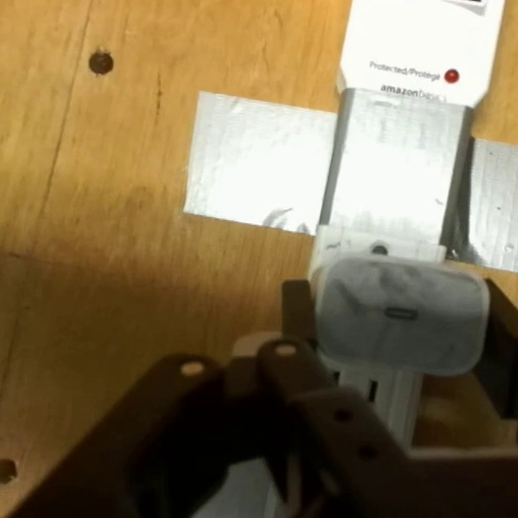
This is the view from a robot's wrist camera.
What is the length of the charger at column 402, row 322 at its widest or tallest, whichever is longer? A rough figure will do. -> 5 centimetres
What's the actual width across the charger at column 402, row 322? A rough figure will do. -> 3 centimetres
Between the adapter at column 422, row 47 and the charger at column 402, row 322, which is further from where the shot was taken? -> the adapter
